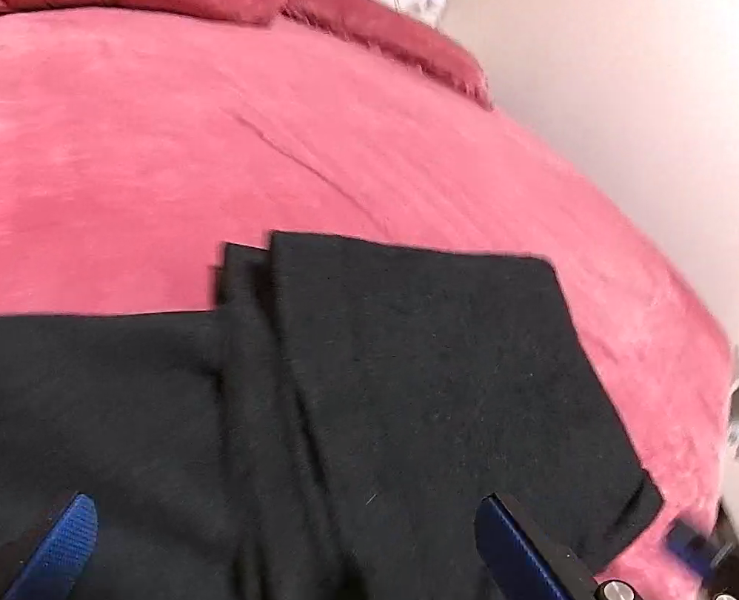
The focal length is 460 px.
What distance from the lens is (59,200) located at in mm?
242

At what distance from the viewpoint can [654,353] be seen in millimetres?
553

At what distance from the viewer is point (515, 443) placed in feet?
0.796

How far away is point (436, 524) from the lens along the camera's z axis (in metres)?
0.183

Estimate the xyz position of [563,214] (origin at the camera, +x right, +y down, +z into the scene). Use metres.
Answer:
(0.345, -0.154, 0.740)

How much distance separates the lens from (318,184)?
1.275ft

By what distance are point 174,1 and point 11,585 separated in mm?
919

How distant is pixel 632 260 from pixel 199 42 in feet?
2.904

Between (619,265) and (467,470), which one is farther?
(619,265)

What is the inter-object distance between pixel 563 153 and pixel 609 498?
209.7 centimetres

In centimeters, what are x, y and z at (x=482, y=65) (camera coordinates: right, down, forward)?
(64.9, -125.3, 214.7)

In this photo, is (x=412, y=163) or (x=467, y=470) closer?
(x=467, y=470)

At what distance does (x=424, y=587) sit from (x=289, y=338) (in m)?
0.129

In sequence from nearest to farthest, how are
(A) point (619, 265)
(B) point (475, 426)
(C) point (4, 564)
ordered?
(C) point (4, 564)
(B) point (475, 426)
(A) point (619, 265)

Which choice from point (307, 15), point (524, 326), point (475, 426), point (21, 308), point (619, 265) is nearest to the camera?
point (21, 308)

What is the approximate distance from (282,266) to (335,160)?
0.773 feet

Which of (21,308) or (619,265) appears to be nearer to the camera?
(21,308)

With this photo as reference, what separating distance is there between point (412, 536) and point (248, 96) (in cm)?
48.3

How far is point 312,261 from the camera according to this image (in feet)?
0.829

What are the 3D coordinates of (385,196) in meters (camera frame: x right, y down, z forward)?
(0.017, -0.100, 0.433)

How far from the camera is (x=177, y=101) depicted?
1.325ft

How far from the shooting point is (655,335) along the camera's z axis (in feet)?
1.993

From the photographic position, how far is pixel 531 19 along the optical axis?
74.04 inches
